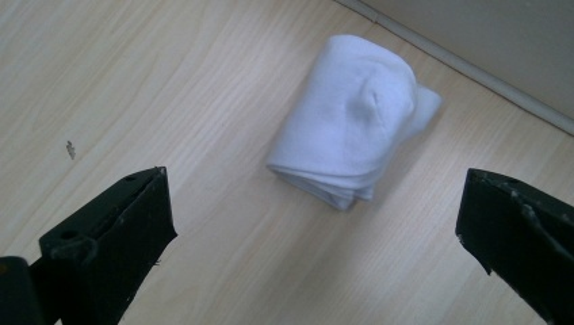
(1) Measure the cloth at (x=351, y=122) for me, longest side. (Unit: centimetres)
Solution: 9.7 centimetres
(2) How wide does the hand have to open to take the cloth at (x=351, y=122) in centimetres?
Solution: 6.3 centimetres
